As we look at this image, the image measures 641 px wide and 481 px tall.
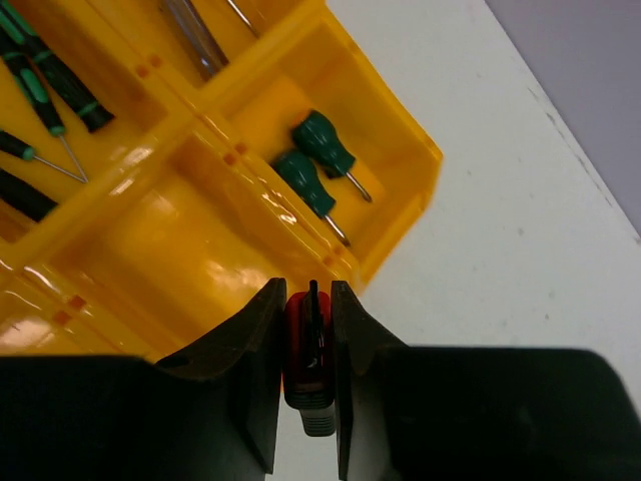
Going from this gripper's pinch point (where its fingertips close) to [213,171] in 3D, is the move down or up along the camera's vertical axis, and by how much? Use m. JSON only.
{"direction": "up", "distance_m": 0.062}

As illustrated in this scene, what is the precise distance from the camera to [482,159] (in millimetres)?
420

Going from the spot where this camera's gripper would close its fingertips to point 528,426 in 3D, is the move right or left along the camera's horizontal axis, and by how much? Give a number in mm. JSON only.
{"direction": "right", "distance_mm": 22}

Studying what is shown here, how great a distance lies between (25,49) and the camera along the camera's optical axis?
0.226 m

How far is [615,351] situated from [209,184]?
0.551 metres

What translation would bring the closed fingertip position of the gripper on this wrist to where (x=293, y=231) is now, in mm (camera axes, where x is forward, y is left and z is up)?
(92, 12, 25)

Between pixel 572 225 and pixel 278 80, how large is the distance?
398 millimetres

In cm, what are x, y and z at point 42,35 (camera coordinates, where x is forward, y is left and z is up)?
(22.9, 16.6, 12.4)

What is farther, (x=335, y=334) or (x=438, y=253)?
(x=438, y=253)

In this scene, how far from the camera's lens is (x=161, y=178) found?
0.274 metres

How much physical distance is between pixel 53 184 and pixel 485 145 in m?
0.396

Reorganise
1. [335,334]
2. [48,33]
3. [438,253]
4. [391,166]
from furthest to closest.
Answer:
[438,253] → [391,166] → [48,33] → [335,334]

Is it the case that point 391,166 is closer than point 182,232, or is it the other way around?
point 182,232

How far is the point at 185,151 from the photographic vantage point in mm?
243

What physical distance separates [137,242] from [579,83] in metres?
0.489

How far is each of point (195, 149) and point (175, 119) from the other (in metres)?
0.026

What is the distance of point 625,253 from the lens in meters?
0.527

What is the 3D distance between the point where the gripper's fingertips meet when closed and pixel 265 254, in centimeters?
15.9

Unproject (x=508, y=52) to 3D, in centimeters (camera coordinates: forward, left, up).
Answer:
(44.4, -21.3, 22.2)

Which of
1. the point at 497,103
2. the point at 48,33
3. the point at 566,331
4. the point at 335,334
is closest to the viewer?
the point at 335,334

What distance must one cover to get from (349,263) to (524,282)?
0.923 ft

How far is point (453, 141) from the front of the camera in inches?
15.88

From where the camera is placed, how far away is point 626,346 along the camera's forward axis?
520mm

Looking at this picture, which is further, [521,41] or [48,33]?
[521,41]

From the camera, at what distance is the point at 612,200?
1.703ft

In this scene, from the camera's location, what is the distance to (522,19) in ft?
1.392

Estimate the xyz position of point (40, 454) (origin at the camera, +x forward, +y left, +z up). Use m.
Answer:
(0.029, 0.022, -0.016)
